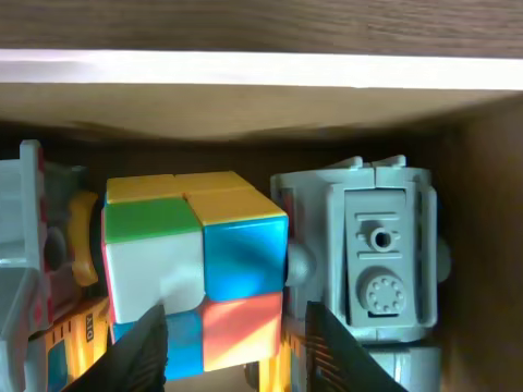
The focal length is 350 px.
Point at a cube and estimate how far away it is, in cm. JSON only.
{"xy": [242, 320], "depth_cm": 10.8}
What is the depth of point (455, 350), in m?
0.11
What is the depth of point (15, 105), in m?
0.09
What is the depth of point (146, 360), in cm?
7.4
